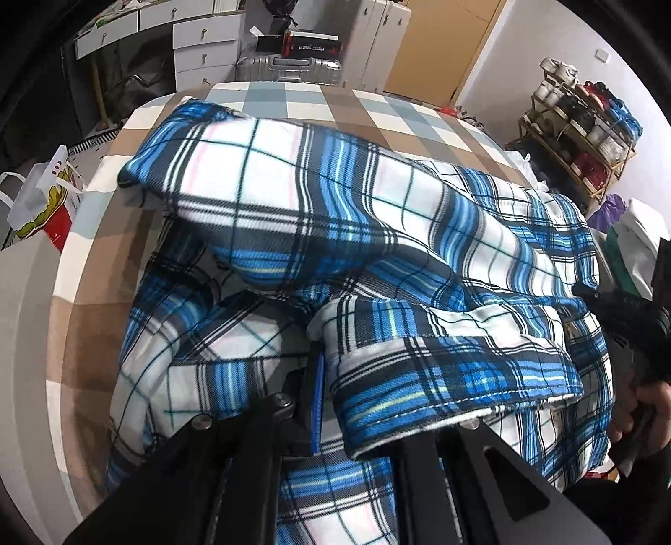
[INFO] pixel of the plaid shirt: <378, 234>
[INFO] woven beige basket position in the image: woven beige basket not visible
